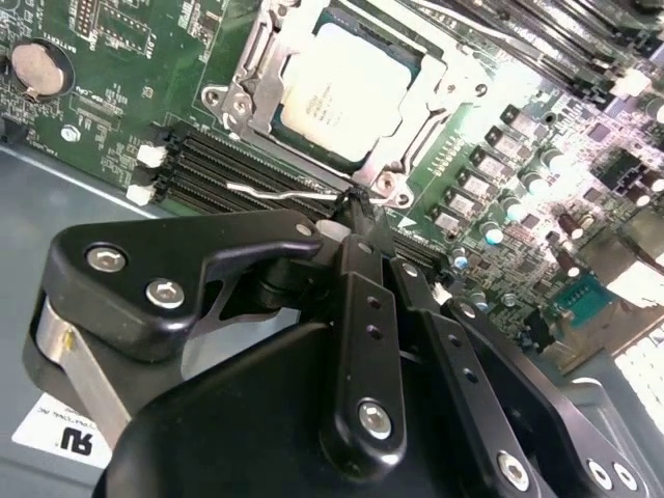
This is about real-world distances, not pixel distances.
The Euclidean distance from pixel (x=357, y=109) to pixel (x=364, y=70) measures 15 millimetres.
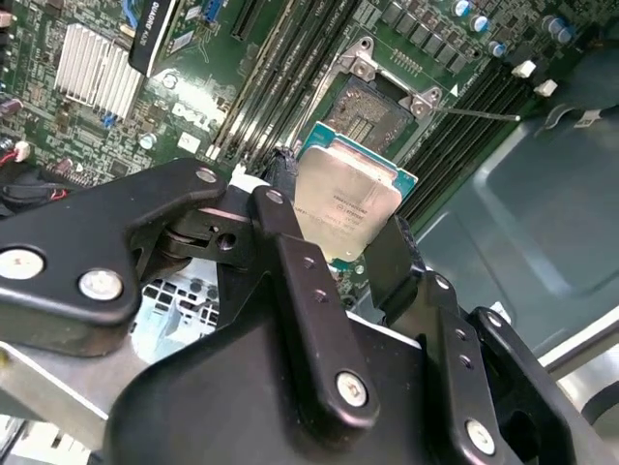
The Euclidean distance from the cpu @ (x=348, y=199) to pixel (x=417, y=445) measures 95 millimetres.
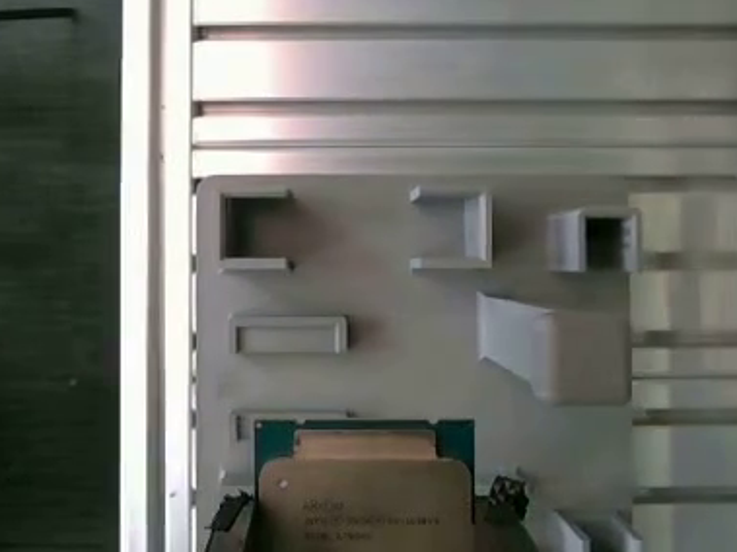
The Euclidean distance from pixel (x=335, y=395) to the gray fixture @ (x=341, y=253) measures 71 millimetres.
